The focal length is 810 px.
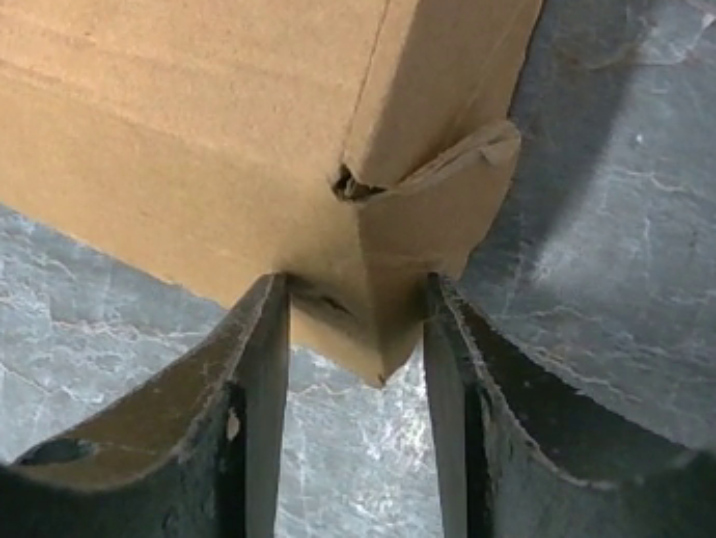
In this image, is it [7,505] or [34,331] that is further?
[34,331]

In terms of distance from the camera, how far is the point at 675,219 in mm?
147

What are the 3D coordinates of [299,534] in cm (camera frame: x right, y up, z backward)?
(-1.3, -5.9, -18.6)

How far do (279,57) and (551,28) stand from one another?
6.1 centimetres

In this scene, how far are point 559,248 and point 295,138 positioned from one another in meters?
0.060

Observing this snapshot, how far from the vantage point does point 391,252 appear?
0.135m

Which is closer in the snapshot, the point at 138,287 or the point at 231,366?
the point at 231,366

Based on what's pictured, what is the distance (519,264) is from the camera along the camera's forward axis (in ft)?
0.529

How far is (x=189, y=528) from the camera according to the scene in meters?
0.073

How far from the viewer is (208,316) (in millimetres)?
199

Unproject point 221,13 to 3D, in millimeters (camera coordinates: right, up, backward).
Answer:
(-23, 43, -134)

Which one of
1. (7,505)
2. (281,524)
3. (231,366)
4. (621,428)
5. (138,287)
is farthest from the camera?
(138,287)

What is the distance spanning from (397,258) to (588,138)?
47 millimetres

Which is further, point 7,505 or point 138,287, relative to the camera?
point 138,287

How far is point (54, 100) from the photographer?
0.156m

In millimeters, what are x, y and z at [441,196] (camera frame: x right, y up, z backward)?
(14, 12, -136)

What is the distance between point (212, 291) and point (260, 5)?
0.065 m

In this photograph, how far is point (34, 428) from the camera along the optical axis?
0.748 feet

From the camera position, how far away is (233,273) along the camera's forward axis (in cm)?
16.0

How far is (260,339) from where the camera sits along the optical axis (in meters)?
0.120

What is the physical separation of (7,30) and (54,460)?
0.117 m

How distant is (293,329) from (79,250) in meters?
0.087

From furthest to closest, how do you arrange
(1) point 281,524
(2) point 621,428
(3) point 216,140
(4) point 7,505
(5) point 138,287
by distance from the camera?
(5) point 138,287 → (1) point 281,524 → (3) point 216,140 → (2) point 621,428 → (4) point 7,505
